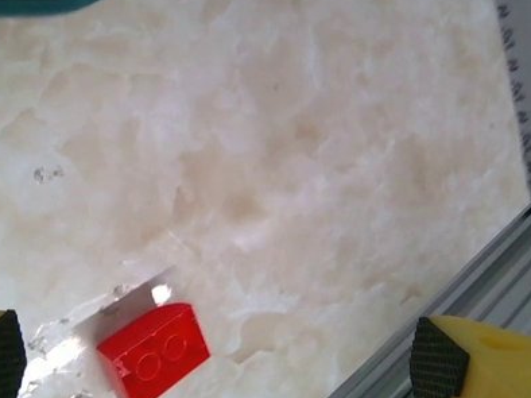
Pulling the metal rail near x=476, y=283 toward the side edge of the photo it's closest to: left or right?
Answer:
Right.
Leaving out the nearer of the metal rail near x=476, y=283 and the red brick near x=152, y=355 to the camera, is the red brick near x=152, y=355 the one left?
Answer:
No.
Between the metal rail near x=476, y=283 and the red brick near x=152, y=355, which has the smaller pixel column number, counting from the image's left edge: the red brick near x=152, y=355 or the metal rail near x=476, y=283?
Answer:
The red brick.
